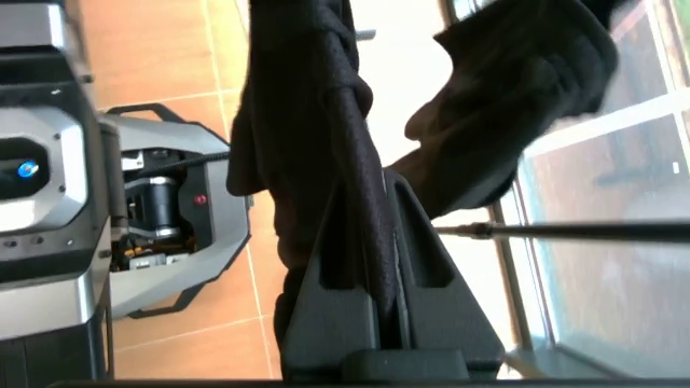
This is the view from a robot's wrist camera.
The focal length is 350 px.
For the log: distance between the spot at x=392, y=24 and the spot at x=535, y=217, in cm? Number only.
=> 94
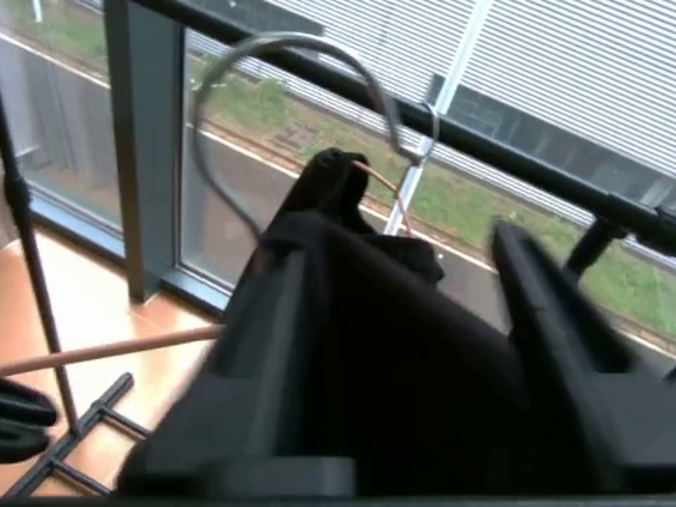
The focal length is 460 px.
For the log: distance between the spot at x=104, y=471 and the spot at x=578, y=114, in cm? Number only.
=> 134
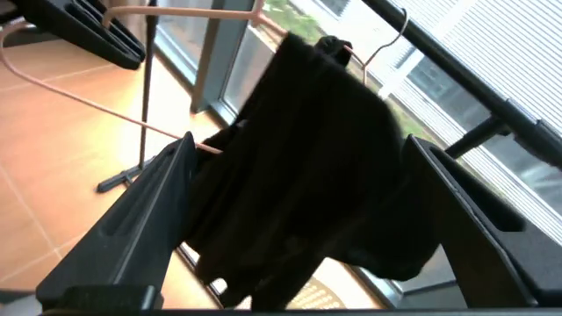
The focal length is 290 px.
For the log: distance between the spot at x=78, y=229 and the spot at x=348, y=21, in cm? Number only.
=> 127
